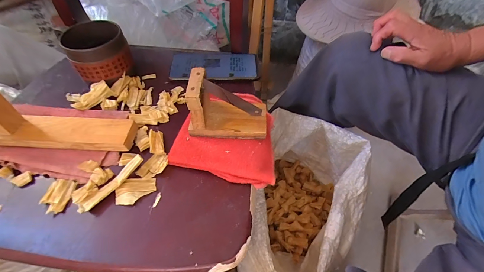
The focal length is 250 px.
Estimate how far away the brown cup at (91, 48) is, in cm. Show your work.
Edges: (76, 24), (112, 83)
Real size ≈ 11.8 cm
Apparent size = √((112 − 76)² + (83 − 24)²) = 69 px
Distance from the camera = focal length × real size ÷ apparent size = 250 × 11.8 ÷ 69 = 42.8 cm
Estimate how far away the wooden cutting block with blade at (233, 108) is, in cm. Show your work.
Edges: (186, 104), (264, 104)
Real size ≈ 11.1 cm
Apparent size = 264 − 186 = 78 px
Distance from the camera = focal length × real size ÷ apparent size = 250 × 11.1 ÷ 78 = 35.6 cm
